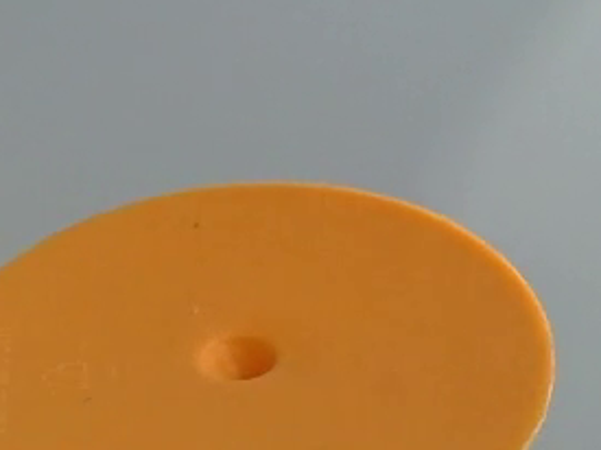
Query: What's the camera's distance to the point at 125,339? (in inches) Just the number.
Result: 4.2
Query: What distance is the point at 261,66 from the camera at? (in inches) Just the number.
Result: 24.9
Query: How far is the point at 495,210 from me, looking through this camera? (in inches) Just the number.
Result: 23.7
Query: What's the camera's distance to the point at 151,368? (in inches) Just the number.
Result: 4.0
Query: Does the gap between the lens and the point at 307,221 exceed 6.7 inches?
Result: no
